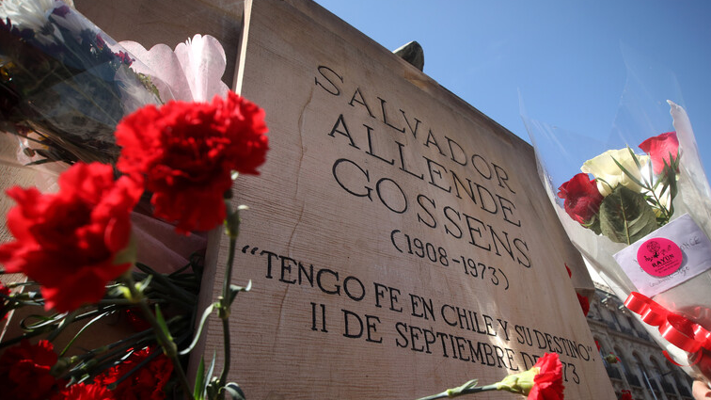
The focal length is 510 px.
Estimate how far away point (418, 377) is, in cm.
43.2
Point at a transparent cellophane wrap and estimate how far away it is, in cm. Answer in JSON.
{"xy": [693, 200], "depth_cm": 60.6}
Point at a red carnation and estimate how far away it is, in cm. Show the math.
Location: (192, 155)
Opposite edges: (124, 172), (265, 127)
Apparent size = sqrt((265 - 124)**2 + (172 - 127)**2) = 148 px
True size ~ 6.9 cm
Depth = focal length * true size / apparent size = 510 * 6.9 / 148 = 23.8 cm
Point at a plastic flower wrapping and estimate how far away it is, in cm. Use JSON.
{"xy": [654, 225], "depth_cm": 62.1}
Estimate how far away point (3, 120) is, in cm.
40.0
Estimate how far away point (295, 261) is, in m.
0.418
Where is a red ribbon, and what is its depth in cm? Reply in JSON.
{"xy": [681, 329], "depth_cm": 55.7}
